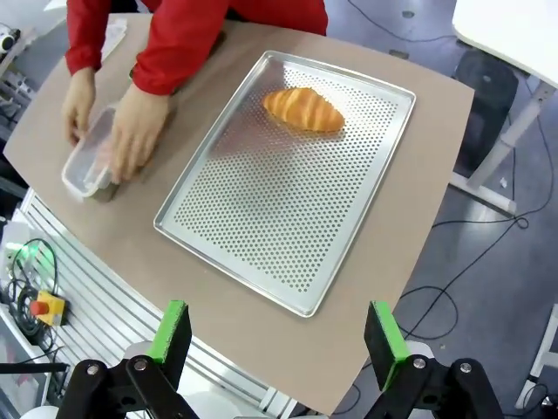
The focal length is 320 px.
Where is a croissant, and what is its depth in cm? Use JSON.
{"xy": [304, 108], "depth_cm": 47.5}
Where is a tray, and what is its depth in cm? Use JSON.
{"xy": [288, 219], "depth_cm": 47.6}
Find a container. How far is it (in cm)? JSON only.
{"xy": [83, 175], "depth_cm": 58.4}
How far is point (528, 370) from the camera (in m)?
0.99
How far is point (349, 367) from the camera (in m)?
0.40
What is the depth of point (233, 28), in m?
0.63
